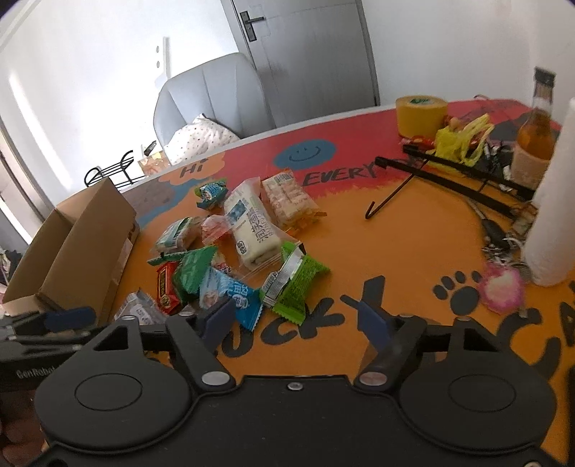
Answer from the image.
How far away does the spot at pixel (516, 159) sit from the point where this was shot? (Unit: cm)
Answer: About 21.5 centimetres from the camera.
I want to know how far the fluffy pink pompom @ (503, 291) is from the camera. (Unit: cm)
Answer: Roughly 15.8 centimetres.
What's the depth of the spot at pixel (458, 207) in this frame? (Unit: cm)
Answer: About 23.9 centimetres.
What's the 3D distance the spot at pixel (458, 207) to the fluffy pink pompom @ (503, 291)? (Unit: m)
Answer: My estimate is 0.109 metres.
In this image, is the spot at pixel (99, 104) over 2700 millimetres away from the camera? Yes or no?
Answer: No
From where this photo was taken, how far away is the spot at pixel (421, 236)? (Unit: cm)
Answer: Roughly 22.8 centimetres.
